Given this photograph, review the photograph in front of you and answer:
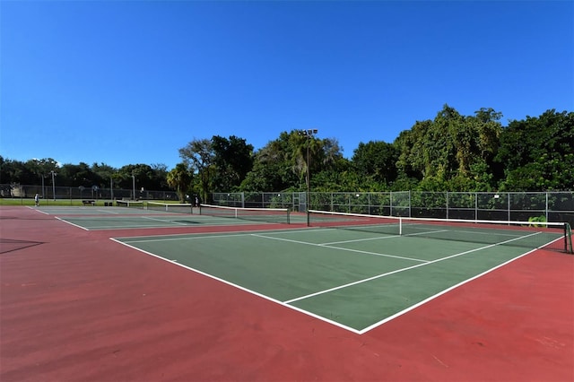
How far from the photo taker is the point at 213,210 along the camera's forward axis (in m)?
44.8

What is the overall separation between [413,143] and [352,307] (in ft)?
140

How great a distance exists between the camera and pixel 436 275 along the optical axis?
805 centimetres

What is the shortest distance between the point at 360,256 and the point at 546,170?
2509 cm

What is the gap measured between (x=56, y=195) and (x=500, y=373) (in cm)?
8824

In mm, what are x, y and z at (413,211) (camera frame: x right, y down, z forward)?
(11713, 1863, 30625)

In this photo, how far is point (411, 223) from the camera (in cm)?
2606

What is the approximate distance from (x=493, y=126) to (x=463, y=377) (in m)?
38.6

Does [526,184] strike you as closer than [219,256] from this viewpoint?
No

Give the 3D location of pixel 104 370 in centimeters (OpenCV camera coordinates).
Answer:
(-193, 190, 351)

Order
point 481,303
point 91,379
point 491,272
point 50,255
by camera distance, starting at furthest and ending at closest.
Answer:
point 50,255 > point 491,272 > point 481,303 > point 91,379

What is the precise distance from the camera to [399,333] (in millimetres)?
4613

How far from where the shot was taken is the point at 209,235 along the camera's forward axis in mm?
16484

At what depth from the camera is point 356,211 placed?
35094 millimetres

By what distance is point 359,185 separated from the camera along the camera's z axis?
1528 inches

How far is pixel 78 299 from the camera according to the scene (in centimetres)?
589

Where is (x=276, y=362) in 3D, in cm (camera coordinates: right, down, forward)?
(-12, 194, 375)

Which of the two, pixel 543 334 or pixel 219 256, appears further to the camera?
pixel 219 256

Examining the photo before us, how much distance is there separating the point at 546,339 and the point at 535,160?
102 ft

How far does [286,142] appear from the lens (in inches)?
2427

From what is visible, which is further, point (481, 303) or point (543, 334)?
point (481, 303)

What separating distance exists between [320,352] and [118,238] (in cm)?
1312

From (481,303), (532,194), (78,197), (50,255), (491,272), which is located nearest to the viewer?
(481,303)
